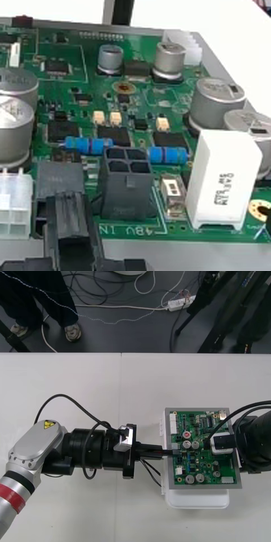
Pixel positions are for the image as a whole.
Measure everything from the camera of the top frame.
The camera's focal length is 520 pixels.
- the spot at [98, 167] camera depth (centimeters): 16.6
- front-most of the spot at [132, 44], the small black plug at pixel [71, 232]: small black plug at pixel [71, 232]
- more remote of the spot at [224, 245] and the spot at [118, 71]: spot at [118, 71]
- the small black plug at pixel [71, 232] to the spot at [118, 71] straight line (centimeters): 11.6
